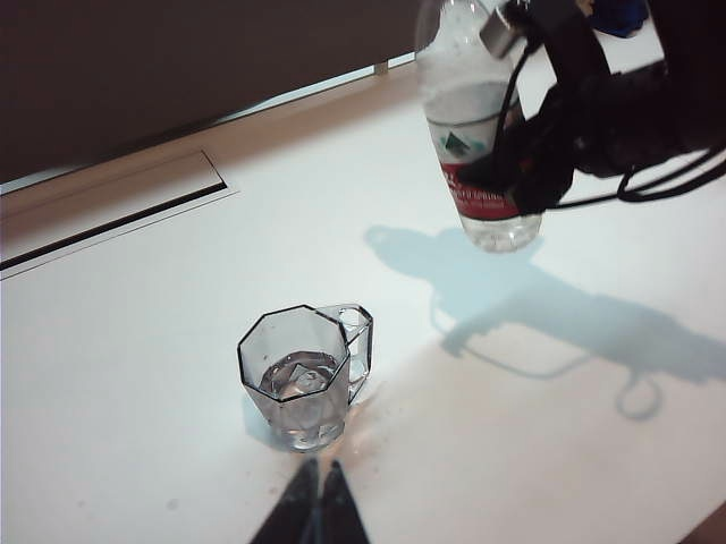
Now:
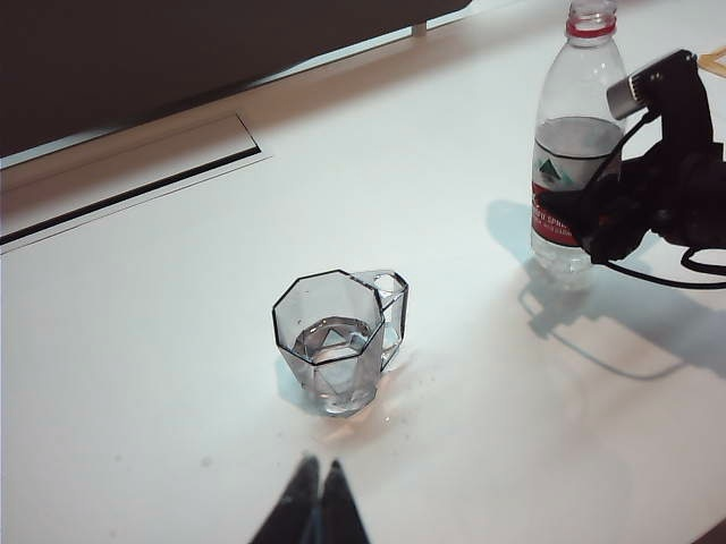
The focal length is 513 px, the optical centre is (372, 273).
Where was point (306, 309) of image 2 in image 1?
[272, 345]
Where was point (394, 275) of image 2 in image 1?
[358, 309]
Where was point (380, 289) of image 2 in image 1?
[345, 323]
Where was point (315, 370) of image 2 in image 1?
[282, 406]
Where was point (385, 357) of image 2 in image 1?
[352, 390]
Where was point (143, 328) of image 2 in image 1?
[106, 368]
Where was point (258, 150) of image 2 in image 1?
[223, 185]
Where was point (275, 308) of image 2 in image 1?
[240, 345]
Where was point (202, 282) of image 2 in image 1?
[167, 319]
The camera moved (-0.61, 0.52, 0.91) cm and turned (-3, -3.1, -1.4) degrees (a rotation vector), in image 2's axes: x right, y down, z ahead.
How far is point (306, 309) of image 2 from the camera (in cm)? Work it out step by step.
In image 1: (272, 345)
Lens distortion: small
Without the rotation = (272, 345) rotated by (3, 3.1, 1.4) degrees = (300, 315)
Disparity in x = 300 - 306 = -6 px, too small to triangulate
Depth ≈ 40.1 cm
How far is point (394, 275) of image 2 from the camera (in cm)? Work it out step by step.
In image 1: (358, 309)
Lens distortion: small
Without the rotation = (358, 309) rotated by (3, 3.1, 1.4) degrees = (385, 282)
Disparity in x = 385 - 394 = -9 px, too small to triangulate
Depth ≈ 39.7 cm
